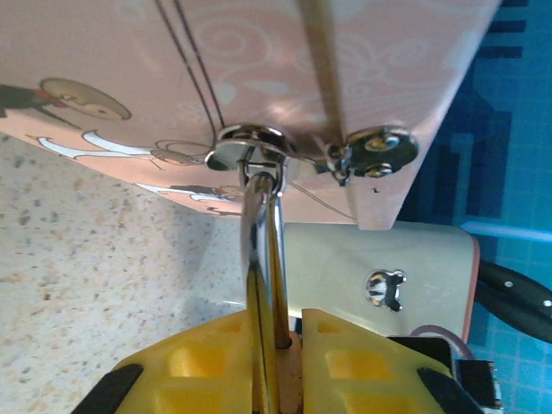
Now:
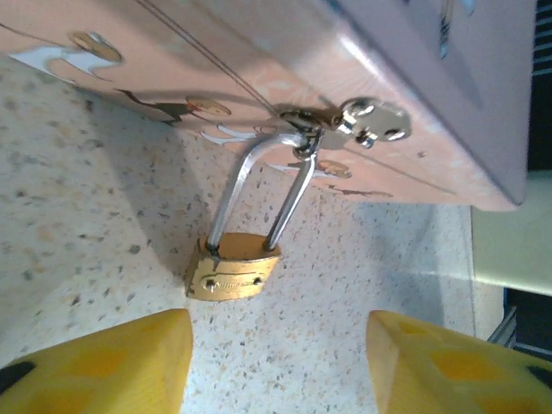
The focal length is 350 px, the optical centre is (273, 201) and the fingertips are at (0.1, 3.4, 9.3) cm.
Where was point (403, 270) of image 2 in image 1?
[214, 301]
